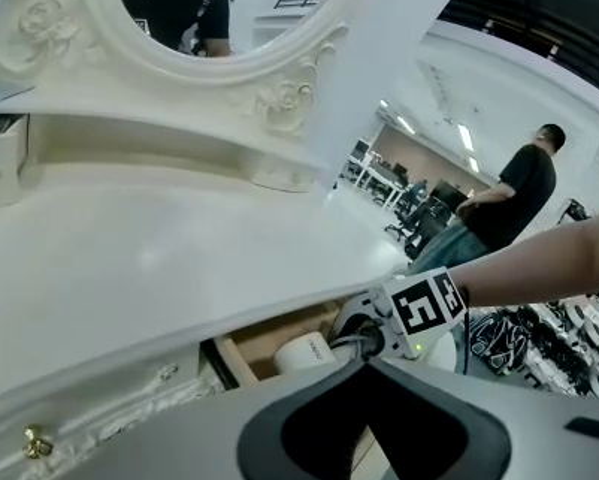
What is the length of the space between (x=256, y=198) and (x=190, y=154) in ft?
0.528

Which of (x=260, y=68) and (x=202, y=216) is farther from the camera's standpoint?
(x=260, y=68)

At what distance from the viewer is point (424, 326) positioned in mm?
213

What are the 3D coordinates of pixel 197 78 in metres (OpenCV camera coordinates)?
(-0.205, -0.299, 0.380)

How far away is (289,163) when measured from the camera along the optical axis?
1.627 feet

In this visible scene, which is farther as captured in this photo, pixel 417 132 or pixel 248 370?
pixel 417 132

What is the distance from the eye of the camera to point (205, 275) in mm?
245

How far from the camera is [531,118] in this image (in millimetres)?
1700

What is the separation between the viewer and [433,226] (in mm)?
2549

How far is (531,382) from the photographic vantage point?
1.405m

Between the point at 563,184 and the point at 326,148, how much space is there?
2444 mm

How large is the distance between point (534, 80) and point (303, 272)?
2969 mm

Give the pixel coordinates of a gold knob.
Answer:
(30,438)

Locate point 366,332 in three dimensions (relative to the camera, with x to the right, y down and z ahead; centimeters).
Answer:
(9.4, 13.7, 30.4)

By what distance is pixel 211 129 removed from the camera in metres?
0.385

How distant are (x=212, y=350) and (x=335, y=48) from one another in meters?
0.673

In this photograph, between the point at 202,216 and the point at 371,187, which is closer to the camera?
the point at 202,216

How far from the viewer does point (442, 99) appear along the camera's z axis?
3.055 meters
